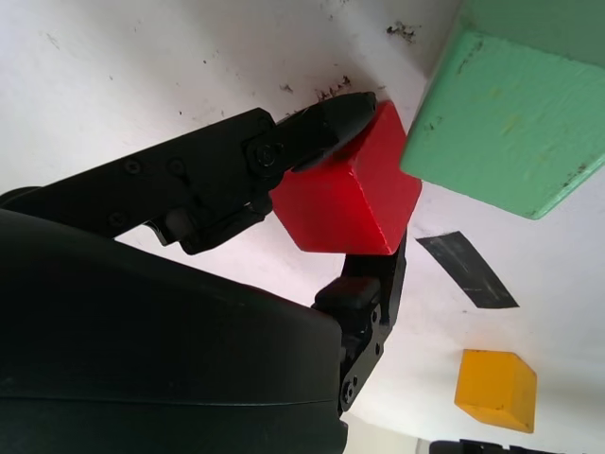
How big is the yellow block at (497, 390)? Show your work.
True size ≈ 6.4 cm
Opposite edges: (492, 425), (504, 352)
Apparent size = √((504 − 492)² + (425 − 352)²) = 74 px
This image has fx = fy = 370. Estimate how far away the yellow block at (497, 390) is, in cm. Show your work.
Depth = focal length × true size ÷ apparent size = 370 × 6.4 ÷ 74 = 32.0 cm
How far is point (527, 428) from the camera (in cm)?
29.3
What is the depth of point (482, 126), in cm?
9.1
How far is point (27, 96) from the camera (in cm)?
26.3
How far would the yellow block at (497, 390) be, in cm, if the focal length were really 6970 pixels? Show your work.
Depth = focal length × true size ÷ apparent size = 6970 × 6.4 ÷ 74 = 602.8 cm
